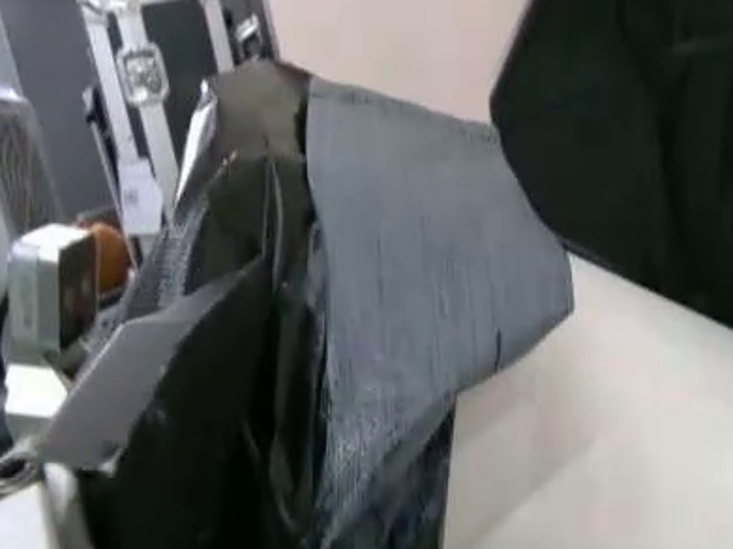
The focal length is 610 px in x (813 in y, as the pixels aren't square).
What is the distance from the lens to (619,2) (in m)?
0.333

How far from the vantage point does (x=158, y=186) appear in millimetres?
1276

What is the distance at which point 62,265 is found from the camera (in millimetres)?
323

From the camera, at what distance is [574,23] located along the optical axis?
36.1 cm

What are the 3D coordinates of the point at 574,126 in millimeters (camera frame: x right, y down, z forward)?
(133, -71, 374)

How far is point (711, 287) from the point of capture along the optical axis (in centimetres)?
32.3

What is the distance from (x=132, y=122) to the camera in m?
1.243

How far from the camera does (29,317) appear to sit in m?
0.322

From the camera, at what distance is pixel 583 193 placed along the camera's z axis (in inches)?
14.94

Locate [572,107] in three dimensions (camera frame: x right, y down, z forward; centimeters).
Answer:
(13.1, -8.0, 37.3)

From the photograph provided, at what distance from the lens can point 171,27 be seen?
49.20 inches
